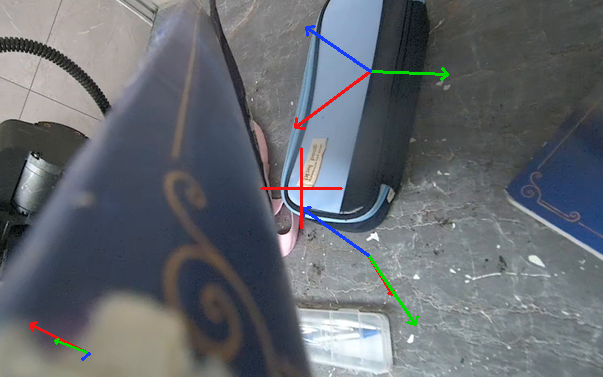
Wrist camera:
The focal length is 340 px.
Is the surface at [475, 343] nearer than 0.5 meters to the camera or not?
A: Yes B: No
A
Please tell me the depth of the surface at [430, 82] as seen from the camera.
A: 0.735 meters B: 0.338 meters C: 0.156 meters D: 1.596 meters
B
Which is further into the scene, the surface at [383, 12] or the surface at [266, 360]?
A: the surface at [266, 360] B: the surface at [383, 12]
B
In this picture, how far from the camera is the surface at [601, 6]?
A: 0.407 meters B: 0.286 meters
B
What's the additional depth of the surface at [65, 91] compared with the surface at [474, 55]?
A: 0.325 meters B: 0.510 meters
A
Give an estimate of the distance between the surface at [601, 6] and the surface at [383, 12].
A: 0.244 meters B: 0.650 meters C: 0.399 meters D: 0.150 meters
D
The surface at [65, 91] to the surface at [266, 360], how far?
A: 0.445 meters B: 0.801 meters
B
